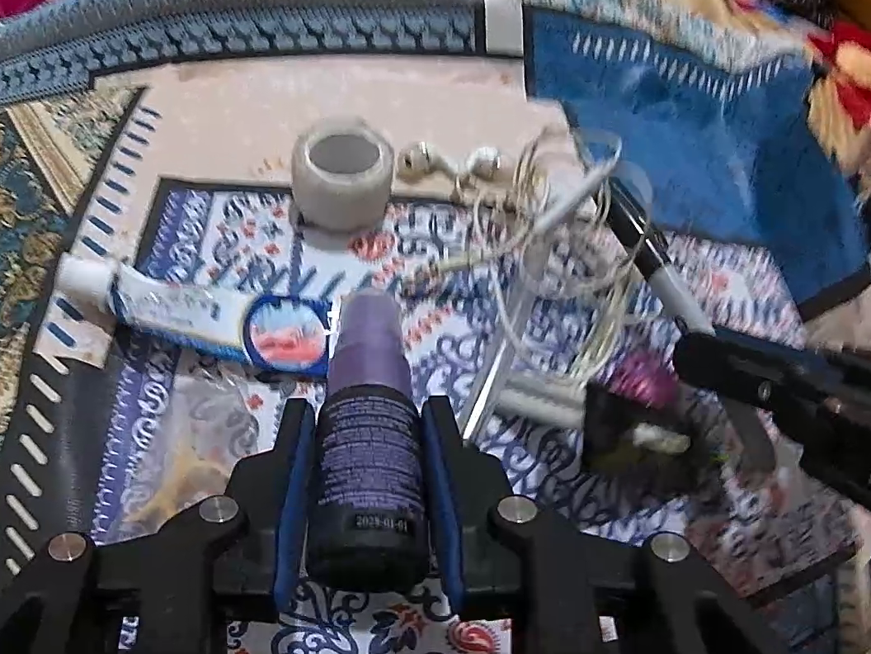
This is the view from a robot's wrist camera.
How far from the toothpaste tube near (284, 333) is the tape roll near (343, 162)? The estimated distance from the toothpaste tube near (284, 333) to the tape roll near (343, 162) is 6.7 centimetres.
For a two-finger grasp, how wide is the tape roll near (343, 162)? For the tape roll near (343, 162), the width is 3.5 centimetres.
how far away is the tape roll near (343, 162) from the camera in this shot From where the picture was taken, the tape roll near (343, 162) is about 18.1 centimetres away.
